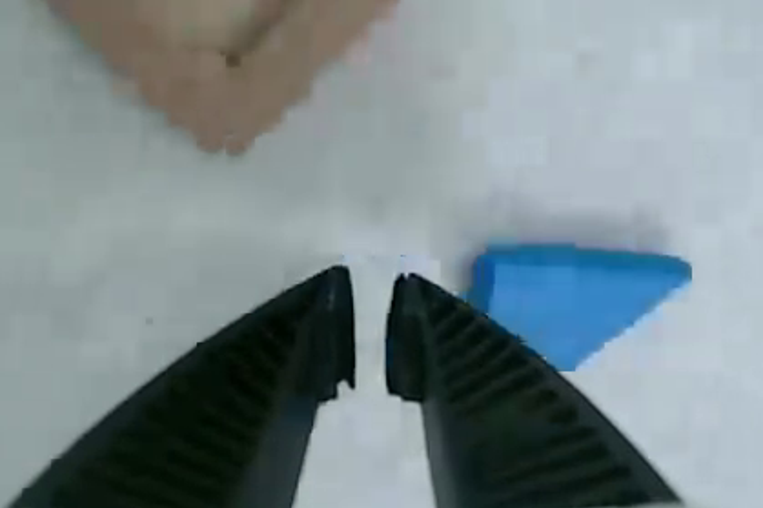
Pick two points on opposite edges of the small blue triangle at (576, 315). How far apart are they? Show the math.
Physical span ≈ 2.0 cm
Endpoints: (570, 369), (584, 248)
Span in pixels = sqrt((584 - 570)^2 + (369 - 248)^2) = 122 px
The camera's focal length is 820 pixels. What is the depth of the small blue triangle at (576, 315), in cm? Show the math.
Depth = focal length * physical span / span in pixels = 820 * 2.0 / 122 = 13.4 cm
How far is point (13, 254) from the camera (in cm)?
13.6
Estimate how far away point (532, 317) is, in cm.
13.0
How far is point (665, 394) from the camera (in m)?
0.15
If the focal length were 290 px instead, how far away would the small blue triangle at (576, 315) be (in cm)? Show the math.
Depth = focal length * physical span / span in pixels = 290 * 2.0 / 122 = 4.8 cm
